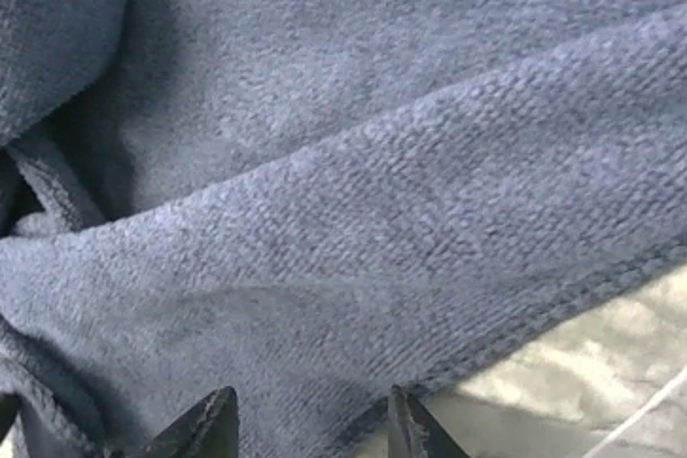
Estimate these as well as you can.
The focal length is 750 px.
1. Camera view: the cloth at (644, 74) left or right of the gripper?
A) right B) left
A)
2. How far does the TCP still need to travel forward to reach the level of the cloth?
0.9 centimetres.
